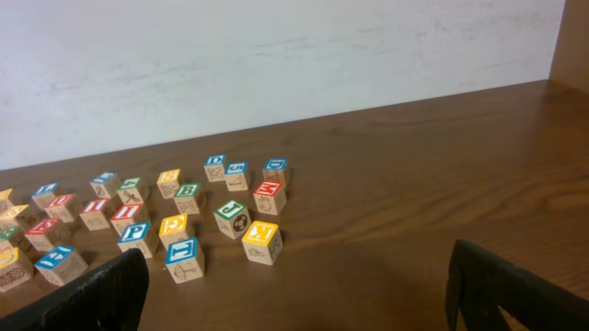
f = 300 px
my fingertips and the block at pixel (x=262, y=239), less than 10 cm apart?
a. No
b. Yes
a. No

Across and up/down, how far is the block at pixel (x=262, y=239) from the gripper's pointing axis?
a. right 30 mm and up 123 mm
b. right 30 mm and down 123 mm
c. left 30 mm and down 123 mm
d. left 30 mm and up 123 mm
c. left 30 mm and down 123 mm

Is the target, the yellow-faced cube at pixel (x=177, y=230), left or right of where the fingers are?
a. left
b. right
a. left

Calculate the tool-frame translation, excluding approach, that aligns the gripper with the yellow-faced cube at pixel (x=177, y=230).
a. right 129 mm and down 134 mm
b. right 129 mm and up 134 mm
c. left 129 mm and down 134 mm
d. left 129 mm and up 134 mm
c. left 129 mm and down 134 mm

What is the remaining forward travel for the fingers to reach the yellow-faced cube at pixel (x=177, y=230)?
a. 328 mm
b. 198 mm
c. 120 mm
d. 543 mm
b. 198 mm

